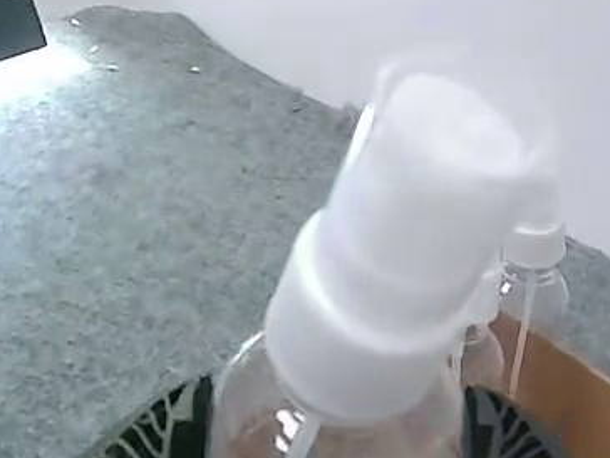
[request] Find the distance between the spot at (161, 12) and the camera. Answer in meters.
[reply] The camera is 0.783 m from the spot at (161, 12).
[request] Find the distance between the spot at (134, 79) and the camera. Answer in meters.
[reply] The camera is 0.646 m from the spot at (134, 79).
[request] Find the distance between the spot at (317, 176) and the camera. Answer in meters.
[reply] The camera is 0.546 m from the spot at (317, 176).
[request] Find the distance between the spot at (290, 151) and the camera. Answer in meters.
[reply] The camera is 0.571 m from the spot at (290, 151).
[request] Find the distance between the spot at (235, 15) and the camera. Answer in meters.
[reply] The camera is 0.727 m from the spot at (235, 15).
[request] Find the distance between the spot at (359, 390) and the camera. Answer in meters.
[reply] The camera is 0.101 m from the spot at (359, 390).
